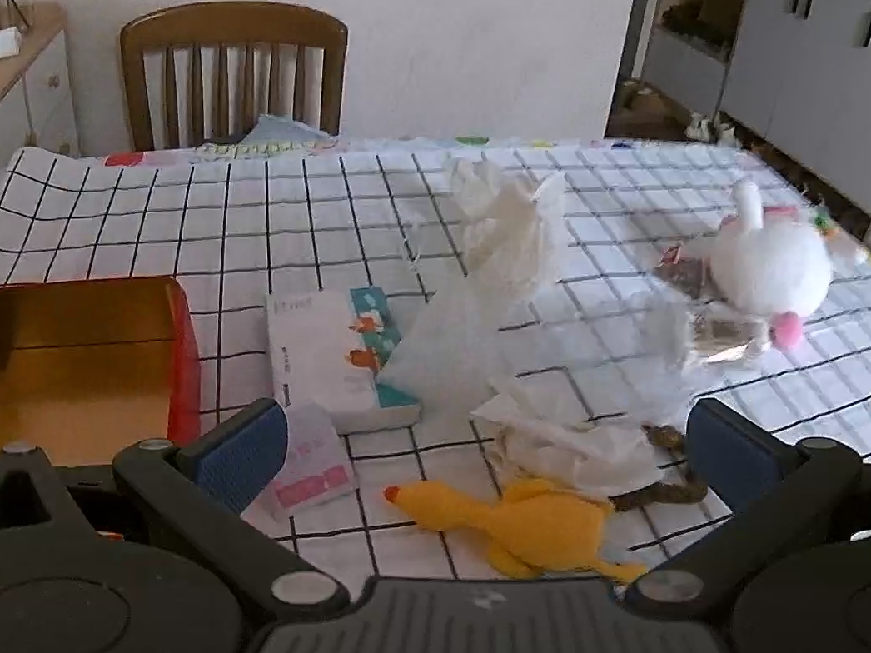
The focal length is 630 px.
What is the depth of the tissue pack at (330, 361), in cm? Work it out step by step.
Physical span ≈ 7.3 cm
Opposite edges: (272, 368), (389, 355)
Apparent span = √((389 − 272)² + (368 − 355)²) = 118 px
Distance from the camera = focal length × physical span ÷ apparent span = 630 × 7.3 ÷ 118 = 39.0 cm
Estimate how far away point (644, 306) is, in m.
0.489
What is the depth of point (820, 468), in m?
0.081
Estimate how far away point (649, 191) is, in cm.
65.7
